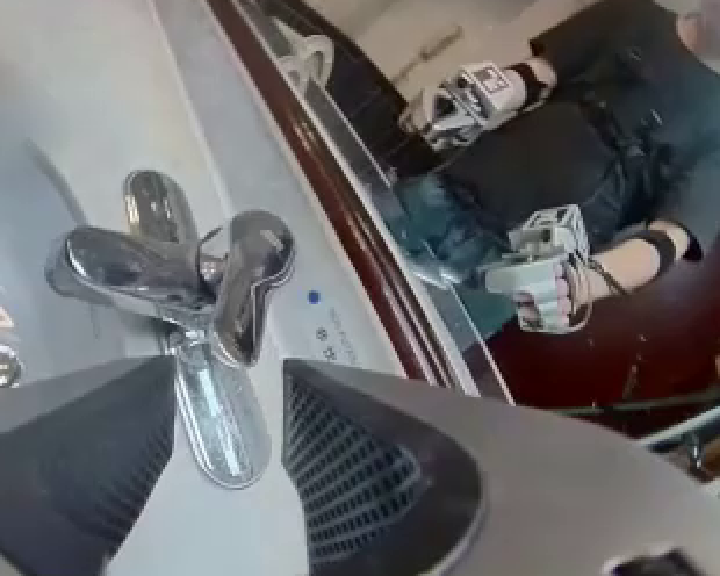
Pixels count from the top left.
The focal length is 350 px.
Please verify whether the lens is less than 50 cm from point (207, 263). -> yes
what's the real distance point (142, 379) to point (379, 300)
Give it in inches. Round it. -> 8 in
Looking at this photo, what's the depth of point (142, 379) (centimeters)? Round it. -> 9 cm
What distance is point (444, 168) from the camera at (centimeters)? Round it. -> 80 cm
